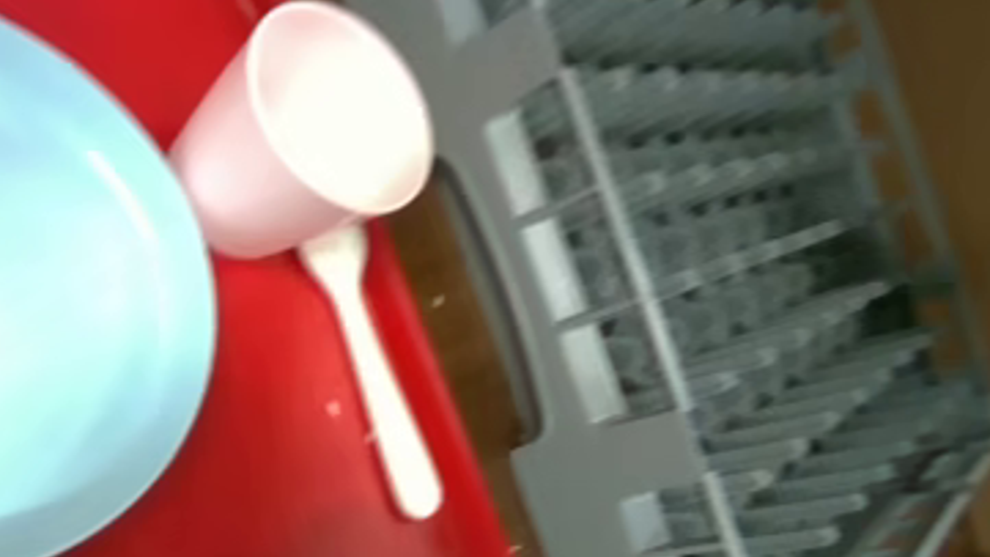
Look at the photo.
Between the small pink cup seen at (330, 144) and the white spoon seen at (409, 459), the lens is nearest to the small pink cup.
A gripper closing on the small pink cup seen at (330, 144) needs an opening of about 9.3 centimeters.
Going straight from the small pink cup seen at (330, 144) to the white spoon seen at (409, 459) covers 13.8 centimeters.
